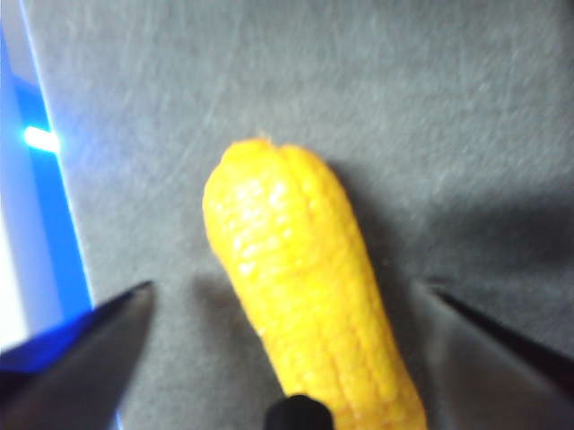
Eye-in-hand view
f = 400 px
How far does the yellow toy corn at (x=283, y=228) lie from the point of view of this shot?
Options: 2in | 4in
4in
